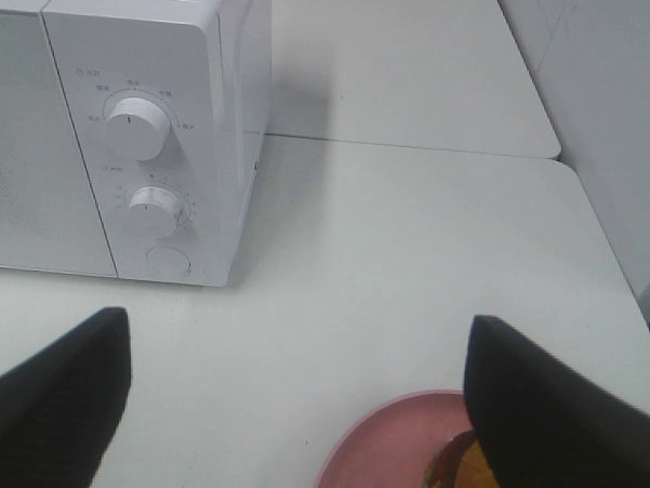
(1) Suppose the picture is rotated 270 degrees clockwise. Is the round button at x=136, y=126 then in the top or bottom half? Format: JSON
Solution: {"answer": "bottom"}
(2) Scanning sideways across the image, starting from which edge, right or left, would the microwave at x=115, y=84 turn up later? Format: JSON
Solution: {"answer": "right"}
